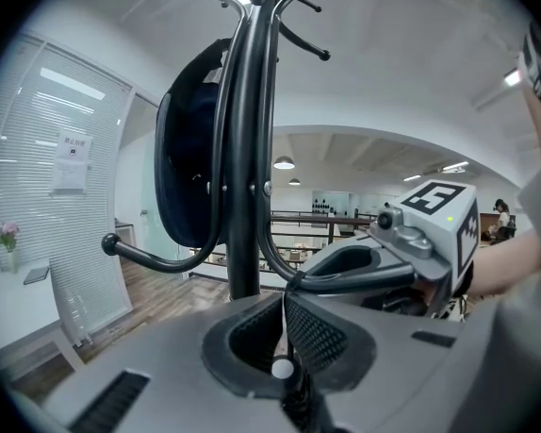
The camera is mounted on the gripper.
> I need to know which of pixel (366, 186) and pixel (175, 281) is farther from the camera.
pixel (366, 186)
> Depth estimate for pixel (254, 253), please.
0.12 metres
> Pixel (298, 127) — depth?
1.61 metres
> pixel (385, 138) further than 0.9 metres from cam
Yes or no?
yes
